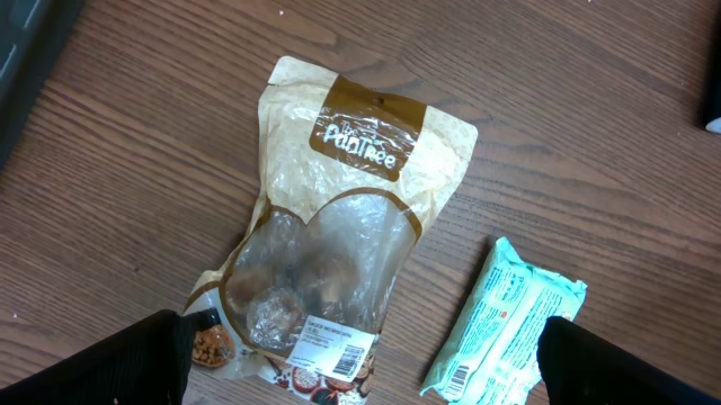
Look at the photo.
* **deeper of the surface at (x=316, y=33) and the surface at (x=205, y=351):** surface at (x=316, y=33)
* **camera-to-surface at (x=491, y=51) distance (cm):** 28.0
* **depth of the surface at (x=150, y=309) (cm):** 26.1
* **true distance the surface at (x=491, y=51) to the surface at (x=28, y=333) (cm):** 39.5
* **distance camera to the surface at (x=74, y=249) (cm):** 25.7
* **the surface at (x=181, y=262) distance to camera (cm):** 26.3
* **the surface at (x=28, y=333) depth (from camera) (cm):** 25.5
